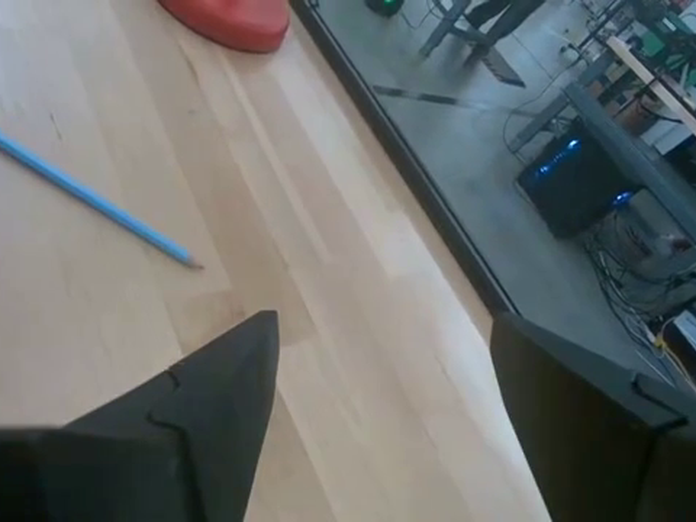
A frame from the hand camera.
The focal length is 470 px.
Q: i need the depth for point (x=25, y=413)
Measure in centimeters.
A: ~21.1 cm
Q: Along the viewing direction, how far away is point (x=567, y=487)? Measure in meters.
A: ~0.079 m
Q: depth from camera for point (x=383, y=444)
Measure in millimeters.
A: ~300 mm
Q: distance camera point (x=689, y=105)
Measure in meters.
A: ~2.175 m
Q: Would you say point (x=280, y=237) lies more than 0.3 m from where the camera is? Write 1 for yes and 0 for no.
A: 1
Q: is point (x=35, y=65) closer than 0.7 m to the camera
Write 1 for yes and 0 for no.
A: 1
